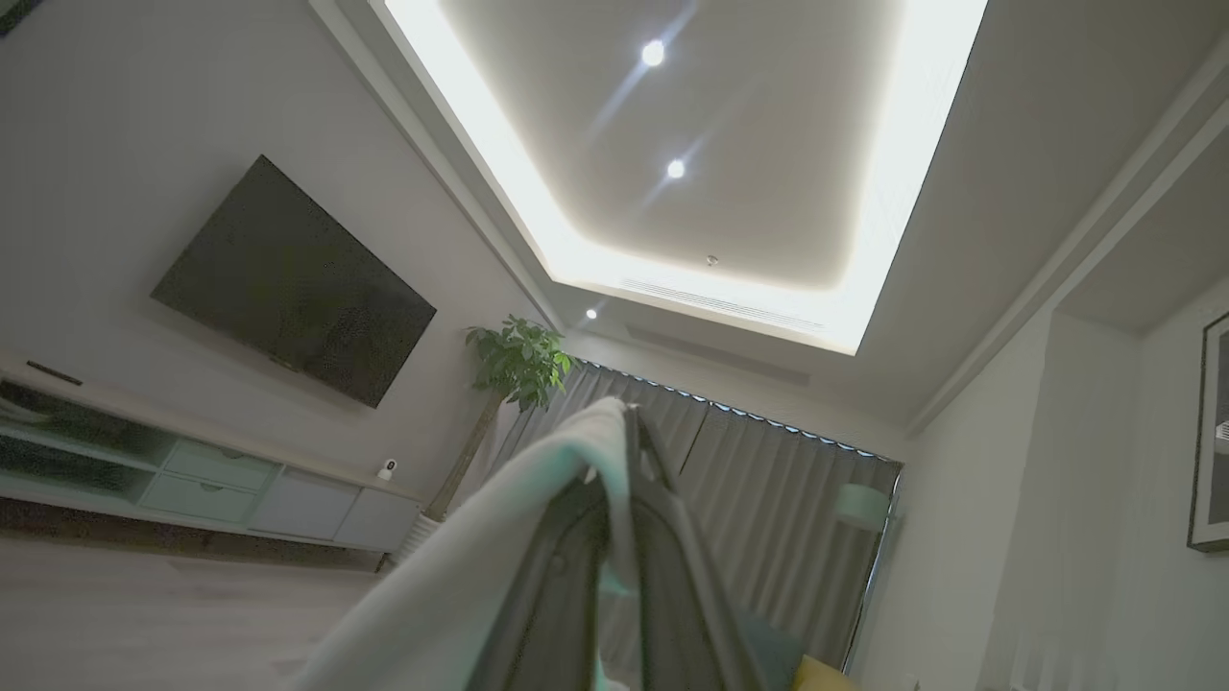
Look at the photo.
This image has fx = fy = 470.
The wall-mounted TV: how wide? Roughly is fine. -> 0.7 metres
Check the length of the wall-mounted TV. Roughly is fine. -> 1.2 metres
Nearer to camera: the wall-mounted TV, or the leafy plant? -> the wall-mounted TV
